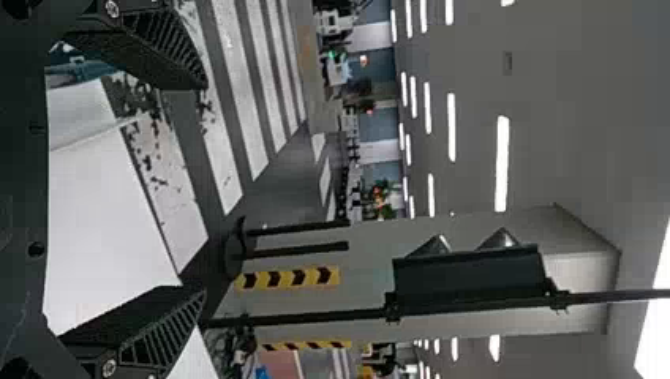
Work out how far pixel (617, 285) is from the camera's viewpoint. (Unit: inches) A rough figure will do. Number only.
92
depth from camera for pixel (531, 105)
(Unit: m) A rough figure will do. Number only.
3.27
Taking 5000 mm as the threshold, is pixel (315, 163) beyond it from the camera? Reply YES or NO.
YES
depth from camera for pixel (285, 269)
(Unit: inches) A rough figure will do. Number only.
106
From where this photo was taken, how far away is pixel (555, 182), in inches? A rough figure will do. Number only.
117
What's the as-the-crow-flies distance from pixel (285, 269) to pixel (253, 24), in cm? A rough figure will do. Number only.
266
